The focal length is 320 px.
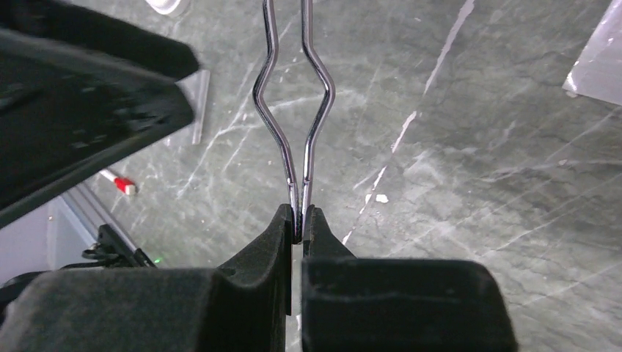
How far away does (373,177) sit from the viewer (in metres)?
0.227

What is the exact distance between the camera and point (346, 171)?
0.782ft

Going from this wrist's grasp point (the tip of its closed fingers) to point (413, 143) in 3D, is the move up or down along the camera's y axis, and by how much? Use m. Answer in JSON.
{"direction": "up", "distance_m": 0.039}

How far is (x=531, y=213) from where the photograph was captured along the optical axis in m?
0.178

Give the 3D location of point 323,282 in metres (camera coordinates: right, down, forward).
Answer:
(0.001, 0.011, 0.034)

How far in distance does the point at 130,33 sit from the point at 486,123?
18.8 cm

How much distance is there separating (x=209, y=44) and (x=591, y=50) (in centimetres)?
28.5

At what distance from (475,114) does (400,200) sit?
7.2 cm

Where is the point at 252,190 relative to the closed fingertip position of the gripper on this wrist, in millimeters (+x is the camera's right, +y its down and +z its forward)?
(-54, -4, 147)

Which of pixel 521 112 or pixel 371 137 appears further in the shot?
pixel 371 137

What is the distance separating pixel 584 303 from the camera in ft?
0.557

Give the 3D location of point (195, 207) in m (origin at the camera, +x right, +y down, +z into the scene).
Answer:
(-0.133, 0.036, 0.347)

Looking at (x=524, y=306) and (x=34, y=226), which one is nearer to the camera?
(x=524, y=306)

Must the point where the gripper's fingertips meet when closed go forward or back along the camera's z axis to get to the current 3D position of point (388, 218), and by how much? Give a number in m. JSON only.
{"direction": "forward", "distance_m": 0.076}

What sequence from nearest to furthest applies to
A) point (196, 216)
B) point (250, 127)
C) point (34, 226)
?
1. point (250, 127)
2. point (196, 216)
3. point (34, 226)

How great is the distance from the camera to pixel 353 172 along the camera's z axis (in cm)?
23.6

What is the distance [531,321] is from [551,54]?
150 millimetres

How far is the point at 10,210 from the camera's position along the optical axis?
0.274 ft

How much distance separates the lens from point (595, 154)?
15.9 cm

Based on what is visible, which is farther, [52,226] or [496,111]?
[52,226]

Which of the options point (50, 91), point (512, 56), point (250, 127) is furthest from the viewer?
point (250, 127)

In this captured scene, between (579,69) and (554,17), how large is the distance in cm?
3.0

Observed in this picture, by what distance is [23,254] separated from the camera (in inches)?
23.30

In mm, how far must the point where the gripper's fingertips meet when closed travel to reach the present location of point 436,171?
100

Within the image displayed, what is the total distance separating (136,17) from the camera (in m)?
0.360

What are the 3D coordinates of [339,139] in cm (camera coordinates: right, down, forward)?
(1.7, -2.6, 23.8)

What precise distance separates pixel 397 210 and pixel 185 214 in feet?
0.812
